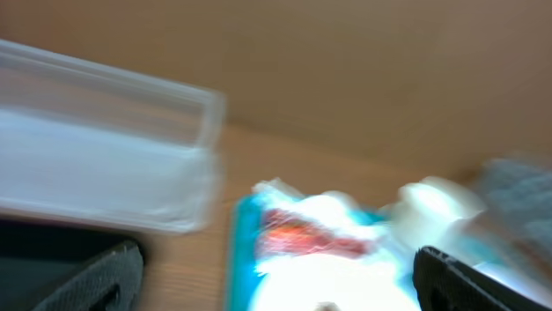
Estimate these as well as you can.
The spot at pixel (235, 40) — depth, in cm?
It's 52.7 centimeters away.
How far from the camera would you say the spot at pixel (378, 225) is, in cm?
41.5 centimeters from the camera.
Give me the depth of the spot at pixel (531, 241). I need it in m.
Around 0.499 meters.
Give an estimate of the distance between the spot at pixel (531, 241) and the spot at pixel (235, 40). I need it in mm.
About 644 millimeters apart.
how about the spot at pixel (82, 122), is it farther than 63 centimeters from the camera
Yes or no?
no
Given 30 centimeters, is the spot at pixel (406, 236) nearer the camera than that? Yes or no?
no
